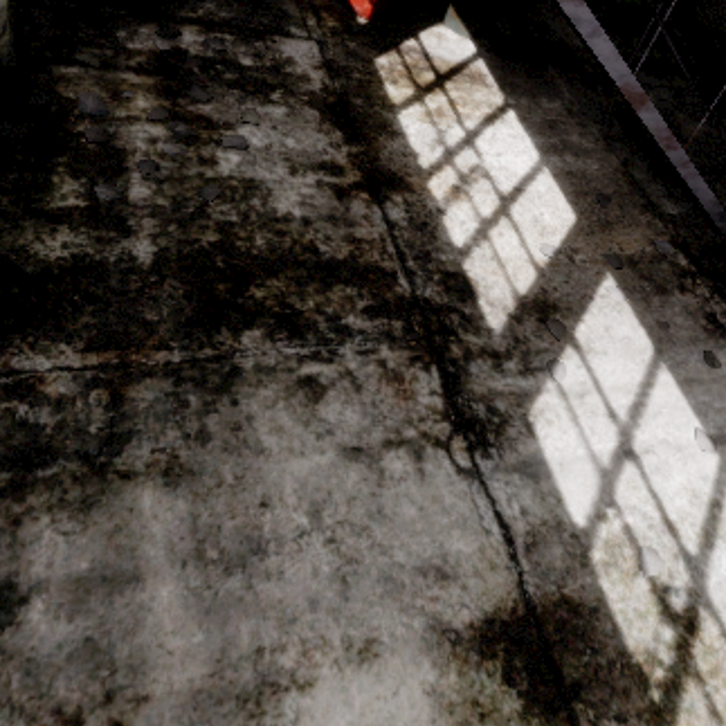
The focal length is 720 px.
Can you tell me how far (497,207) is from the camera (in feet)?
18.9

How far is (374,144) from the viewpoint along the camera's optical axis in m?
5.90

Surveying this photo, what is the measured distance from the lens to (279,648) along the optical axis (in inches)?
135

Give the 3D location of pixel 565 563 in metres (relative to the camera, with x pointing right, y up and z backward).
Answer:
(1.12, -1.07, -3.97)

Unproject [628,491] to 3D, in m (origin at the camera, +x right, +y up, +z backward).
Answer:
(1.63, -0.77, -4.34)

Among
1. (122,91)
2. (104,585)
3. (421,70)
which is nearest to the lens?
(104,585)

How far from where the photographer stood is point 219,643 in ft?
11.1

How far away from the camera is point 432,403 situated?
442 centimetres

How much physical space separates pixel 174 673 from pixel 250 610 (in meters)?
0.38

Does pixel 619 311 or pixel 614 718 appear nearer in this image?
pixel 614 718

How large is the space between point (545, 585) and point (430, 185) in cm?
325

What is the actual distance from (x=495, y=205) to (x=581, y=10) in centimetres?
191

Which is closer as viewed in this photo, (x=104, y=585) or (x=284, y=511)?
(x=104, y=585)

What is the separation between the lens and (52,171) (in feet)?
16.0

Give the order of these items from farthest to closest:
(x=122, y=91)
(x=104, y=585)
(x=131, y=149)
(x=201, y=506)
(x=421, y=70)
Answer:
1. (x=421, y=70)
2. (x=122, y=91)
3. (x=131, y=149)
4. (x=201, y=506)
5. (x=104, y=585)

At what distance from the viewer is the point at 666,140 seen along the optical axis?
17.0 ft

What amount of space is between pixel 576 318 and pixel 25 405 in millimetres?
3531

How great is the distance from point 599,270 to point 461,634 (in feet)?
10.4

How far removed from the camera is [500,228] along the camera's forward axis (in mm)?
5614

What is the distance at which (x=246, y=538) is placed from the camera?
12.1ft

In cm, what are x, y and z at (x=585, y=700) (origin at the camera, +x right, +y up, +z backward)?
(109, -159, -356)

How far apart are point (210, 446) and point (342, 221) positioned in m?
2.04
